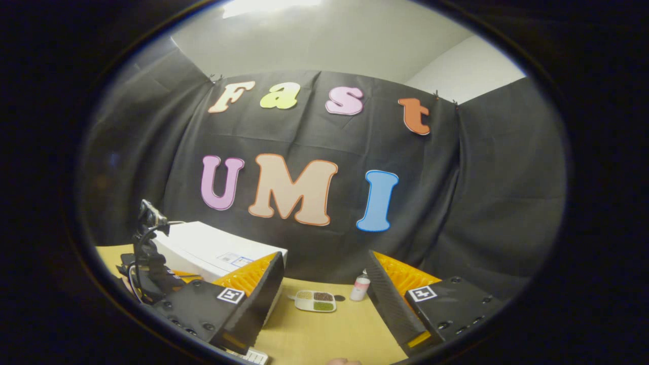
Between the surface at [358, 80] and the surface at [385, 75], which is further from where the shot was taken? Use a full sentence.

Of the surface at [385, 75] and the surface at [358, 80], the one with the larger depth is the surface at [385, 75].

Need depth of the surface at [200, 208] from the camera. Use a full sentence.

The surface at [200, 208] appears at a camera distance of 68.3cm.

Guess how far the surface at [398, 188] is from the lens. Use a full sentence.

The camera sees the surface at [398, 188] at a depth of 69.9cm.

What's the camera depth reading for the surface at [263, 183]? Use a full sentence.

The picture puts the surface at [263, 183] at a depth of 69.1cm.

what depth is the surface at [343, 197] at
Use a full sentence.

The estimated depth of the surface at [343, 197] from the camera is 69.2cm.

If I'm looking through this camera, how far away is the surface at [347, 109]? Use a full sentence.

The surface at [347, 109] has a depth from the camera of 74.0cm.

